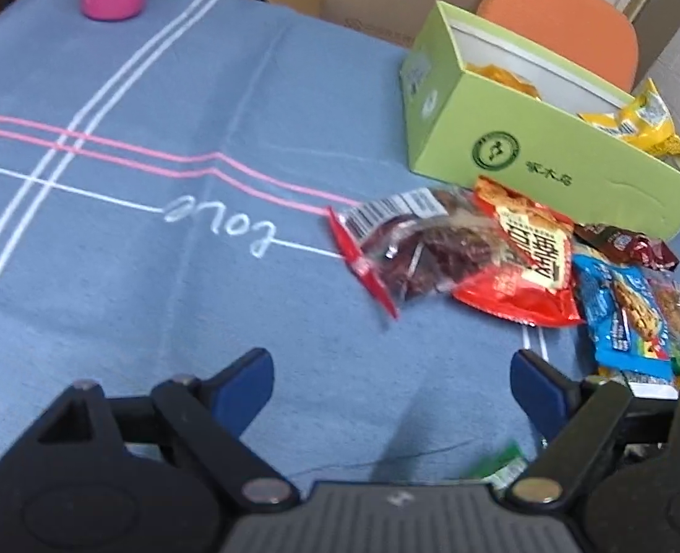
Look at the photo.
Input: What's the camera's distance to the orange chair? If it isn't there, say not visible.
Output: 65.8 centimetres
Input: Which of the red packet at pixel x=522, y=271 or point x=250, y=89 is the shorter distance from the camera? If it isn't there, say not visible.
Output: the red packet at pixel x=522, y=271
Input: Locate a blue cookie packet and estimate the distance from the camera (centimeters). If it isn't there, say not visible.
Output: x=625, y=316, 25.4 centimetres
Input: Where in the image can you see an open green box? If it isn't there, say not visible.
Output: x=538, y=141
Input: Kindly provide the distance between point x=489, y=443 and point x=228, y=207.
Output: 19.0 centimetres
